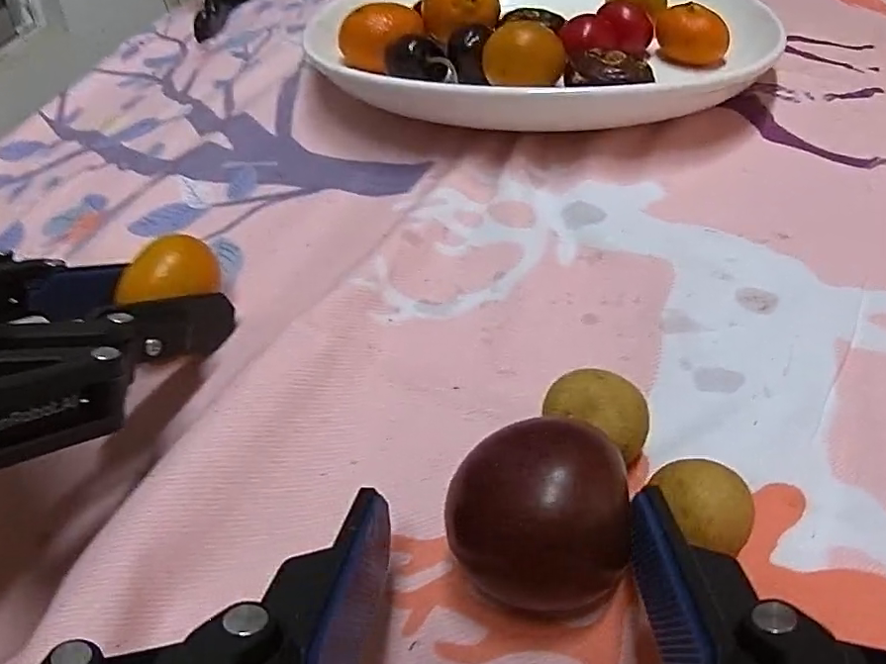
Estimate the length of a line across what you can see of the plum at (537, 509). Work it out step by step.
Real size ≈ 3.9 cm
Opposite edges: (537, 418), (537, 615)
Size in pixels = 615 - 418 = 197 px
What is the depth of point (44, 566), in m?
0.132
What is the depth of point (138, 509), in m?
0.145
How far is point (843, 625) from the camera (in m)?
0.114
